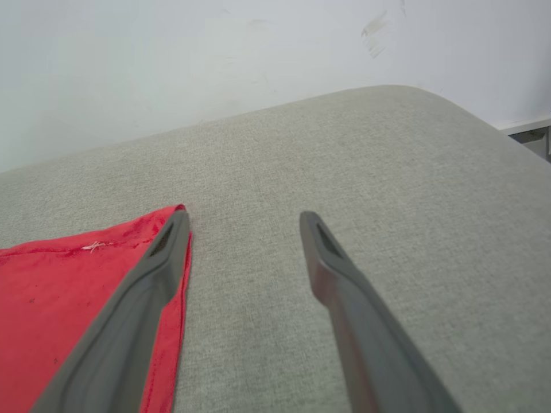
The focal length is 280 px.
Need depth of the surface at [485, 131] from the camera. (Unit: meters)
0.297m.
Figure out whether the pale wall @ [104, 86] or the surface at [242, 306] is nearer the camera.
The surface at [242, 306].
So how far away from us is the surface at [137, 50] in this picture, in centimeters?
44.4cm.
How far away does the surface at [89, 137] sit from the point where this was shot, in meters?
0.519m.
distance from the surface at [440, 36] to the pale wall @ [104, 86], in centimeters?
63.8cm.
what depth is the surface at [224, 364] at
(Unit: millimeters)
148mm.
